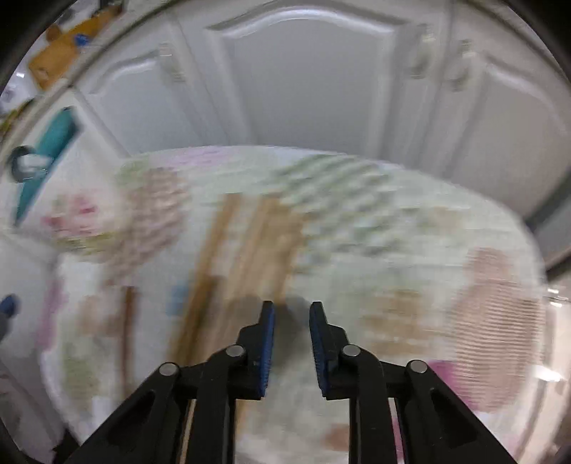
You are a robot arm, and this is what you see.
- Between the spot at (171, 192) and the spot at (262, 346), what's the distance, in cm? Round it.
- approx 18 centimeters
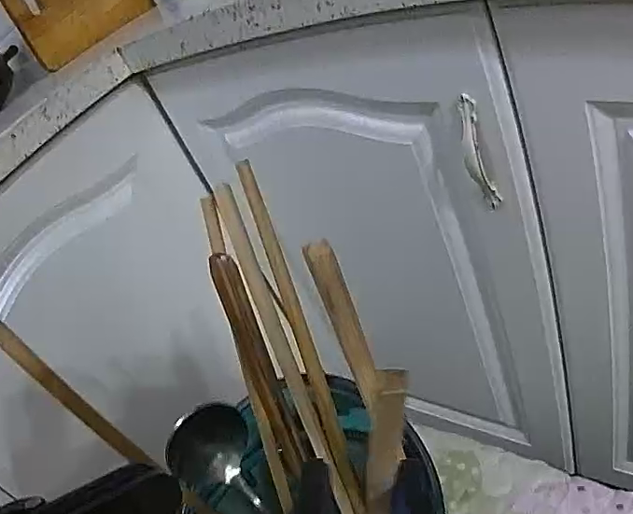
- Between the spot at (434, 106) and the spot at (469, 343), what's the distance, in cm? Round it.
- approx 32 centimeters
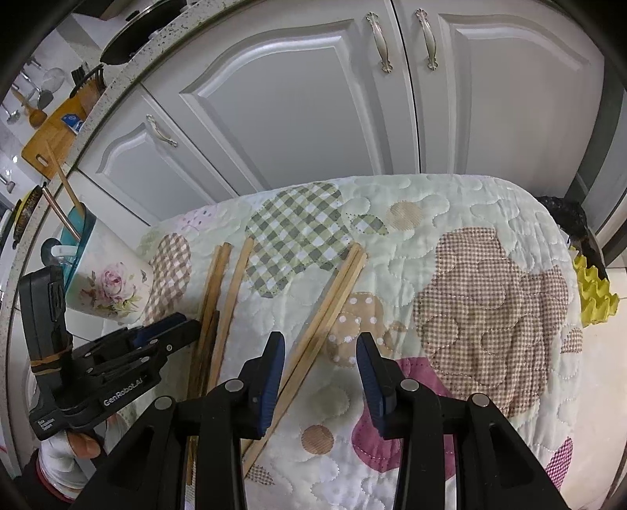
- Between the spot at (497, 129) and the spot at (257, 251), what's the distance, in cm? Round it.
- approx 48 centimeters
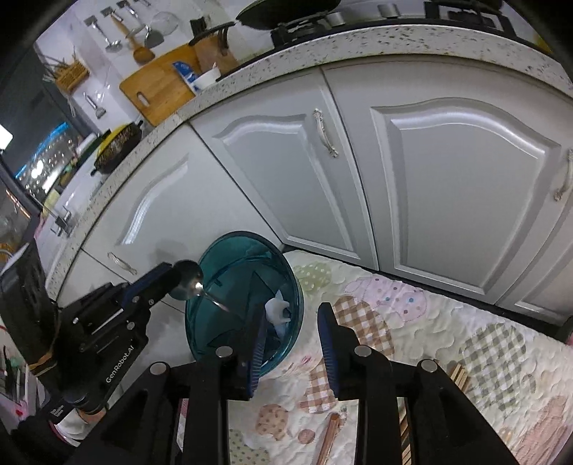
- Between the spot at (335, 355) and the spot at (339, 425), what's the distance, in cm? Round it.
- approx 18 centimeters
